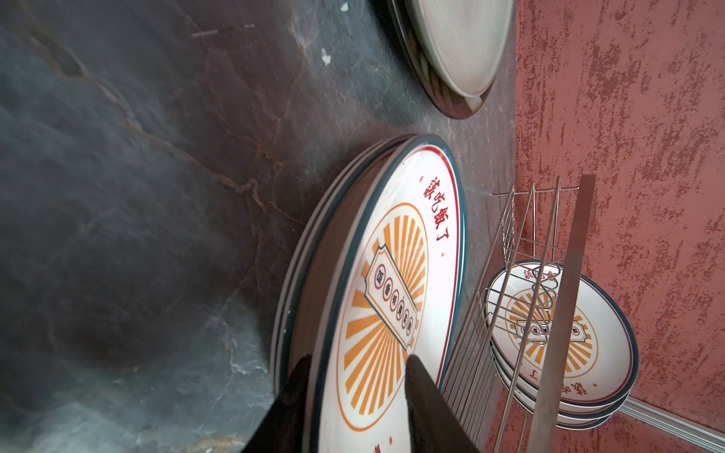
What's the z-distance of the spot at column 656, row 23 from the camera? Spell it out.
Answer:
thirty-one centimetres
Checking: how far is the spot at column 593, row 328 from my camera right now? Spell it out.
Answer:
thirty-five centimetres
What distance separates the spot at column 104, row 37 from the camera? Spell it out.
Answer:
seven centimetres
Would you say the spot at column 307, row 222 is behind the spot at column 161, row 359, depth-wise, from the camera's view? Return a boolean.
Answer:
true
